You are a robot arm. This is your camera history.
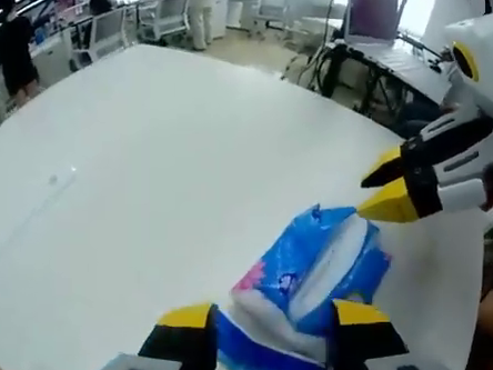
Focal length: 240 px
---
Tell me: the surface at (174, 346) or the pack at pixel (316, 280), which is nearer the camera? the surface at (174, 346)
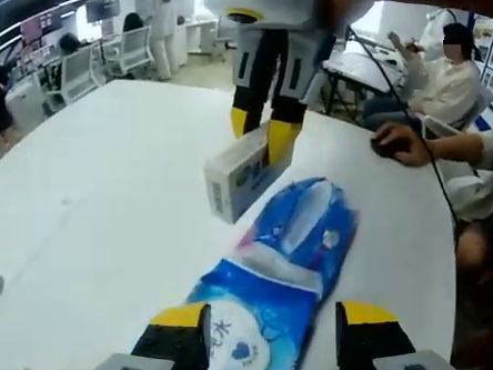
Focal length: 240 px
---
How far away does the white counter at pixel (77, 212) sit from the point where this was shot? 30.5 cm
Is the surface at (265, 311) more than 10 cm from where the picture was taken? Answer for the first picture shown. yep
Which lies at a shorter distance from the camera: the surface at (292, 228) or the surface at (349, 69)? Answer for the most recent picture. the surface at (292, 228)
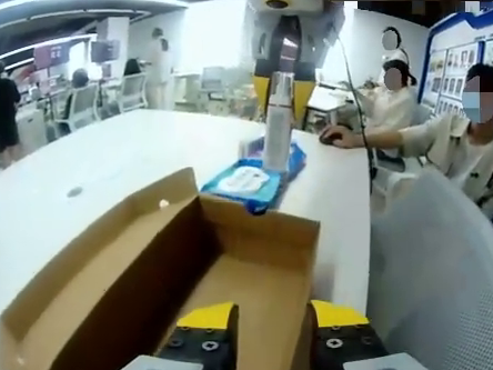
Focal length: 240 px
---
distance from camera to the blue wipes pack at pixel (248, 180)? 43.5 cm
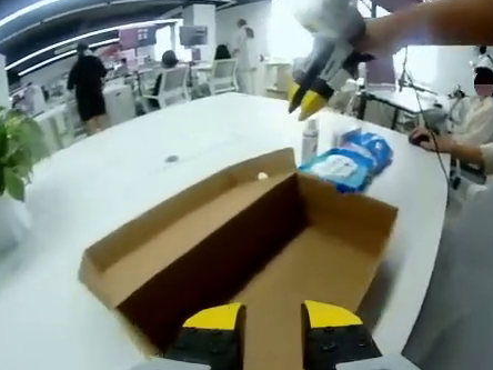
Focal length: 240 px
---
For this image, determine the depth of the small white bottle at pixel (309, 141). 47.4 cm
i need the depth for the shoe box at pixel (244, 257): 28.6 cm
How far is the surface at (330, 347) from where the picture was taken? 6.1 cm
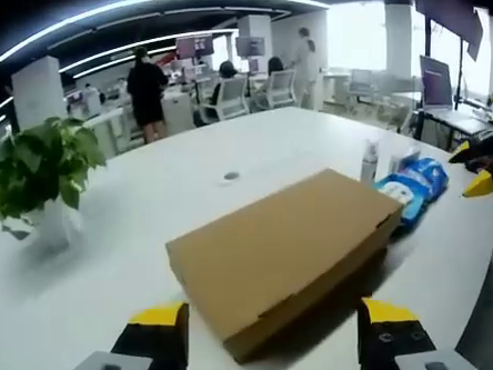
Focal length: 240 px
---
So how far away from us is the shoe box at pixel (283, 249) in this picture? 25.2 cm
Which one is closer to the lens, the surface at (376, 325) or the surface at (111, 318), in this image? the surface at (376, 325)
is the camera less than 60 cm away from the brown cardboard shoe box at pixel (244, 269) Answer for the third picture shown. yep
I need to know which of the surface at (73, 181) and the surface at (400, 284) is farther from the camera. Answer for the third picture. the surface at (73, 181)
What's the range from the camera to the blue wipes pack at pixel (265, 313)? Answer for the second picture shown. 17.7 cm
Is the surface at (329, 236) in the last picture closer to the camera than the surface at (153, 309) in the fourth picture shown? nope
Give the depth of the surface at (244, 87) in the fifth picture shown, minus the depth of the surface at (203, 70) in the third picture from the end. -156.8 cm
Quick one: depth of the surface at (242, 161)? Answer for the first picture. 30.9 cm
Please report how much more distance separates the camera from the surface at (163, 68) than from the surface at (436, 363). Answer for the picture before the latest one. 224.4 cm
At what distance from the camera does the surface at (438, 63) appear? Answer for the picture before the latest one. 262.0 cm
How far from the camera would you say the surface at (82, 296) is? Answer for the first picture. 17.8 cm
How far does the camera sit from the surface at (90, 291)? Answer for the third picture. 22.7 cm
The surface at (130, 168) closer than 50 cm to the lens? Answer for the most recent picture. nope
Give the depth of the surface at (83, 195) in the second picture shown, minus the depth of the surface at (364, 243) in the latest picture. 8.4 cm
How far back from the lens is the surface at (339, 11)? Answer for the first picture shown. 285.0 cm
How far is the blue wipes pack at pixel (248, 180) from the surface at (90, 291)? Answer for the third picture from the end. 32.5 cm
